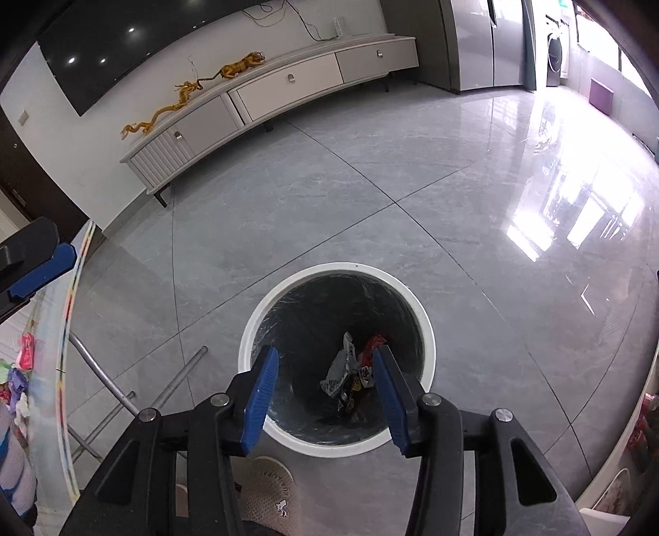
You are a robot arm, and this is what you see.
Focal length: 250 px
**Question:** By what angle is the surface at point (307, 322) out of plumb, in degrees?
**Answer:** 14

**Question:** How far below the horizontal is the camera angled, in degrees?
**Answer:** 54

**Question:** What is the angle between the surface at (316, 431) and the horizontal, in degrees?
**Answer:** 80

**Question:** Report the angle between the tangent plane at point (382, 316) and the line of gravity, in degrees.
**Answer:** 5

